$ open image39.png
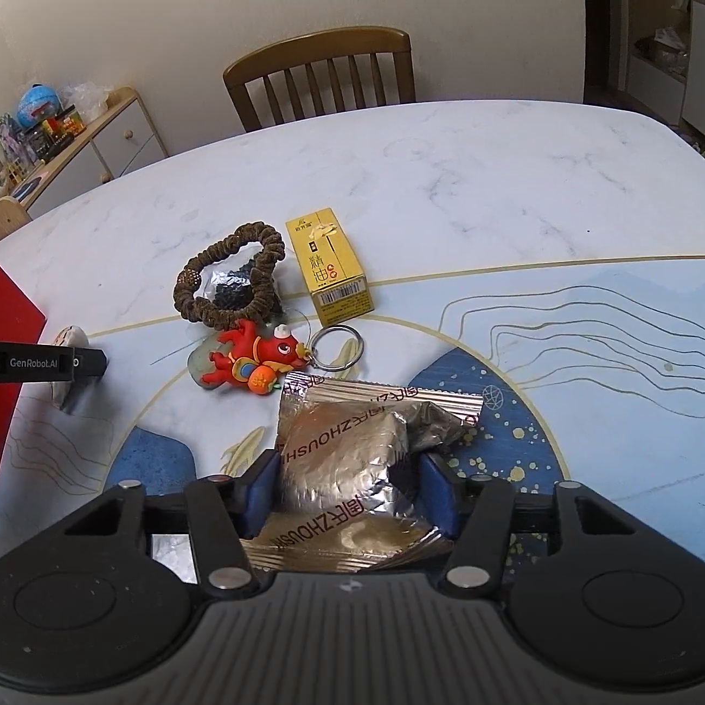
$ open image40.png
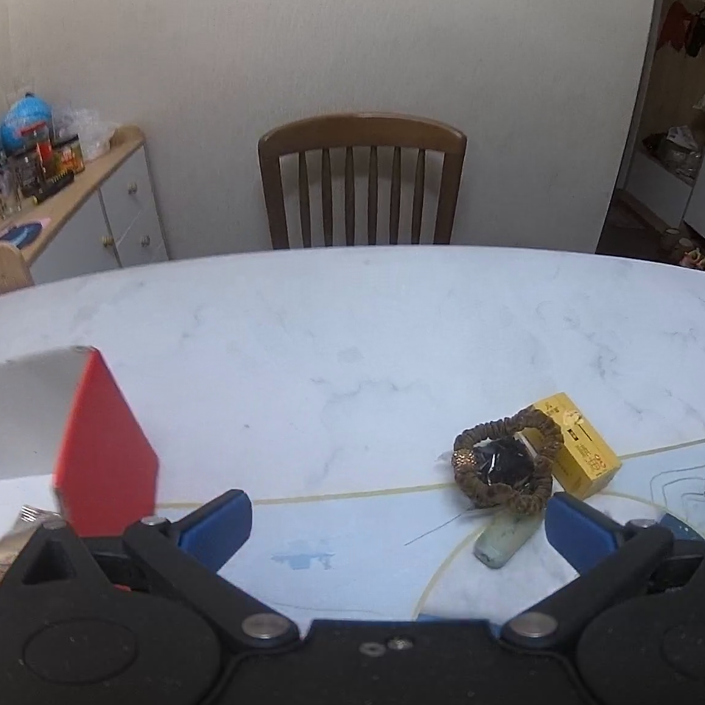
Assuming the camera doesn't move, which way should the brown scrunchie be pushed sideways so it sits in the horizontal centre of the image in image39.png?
right
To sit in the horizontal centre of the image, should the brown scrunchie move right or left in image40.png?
left
